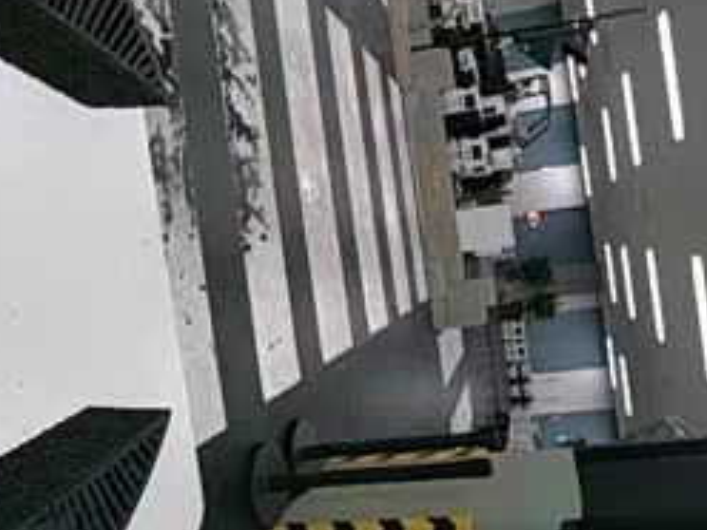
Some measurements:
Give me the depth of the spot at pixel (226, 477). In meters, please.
2.204 meters
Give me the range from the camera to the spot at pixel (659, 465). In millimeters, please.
1412 millimeters
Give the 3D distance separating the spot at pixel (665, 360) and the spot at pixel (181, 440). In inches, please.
330.6 inches
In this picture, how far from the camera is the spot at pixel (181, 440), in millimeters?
661 millimeters
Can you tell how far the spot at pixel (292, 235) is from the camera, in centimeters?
306.9 centimeters
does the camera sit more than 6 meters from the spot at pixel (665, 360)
yes
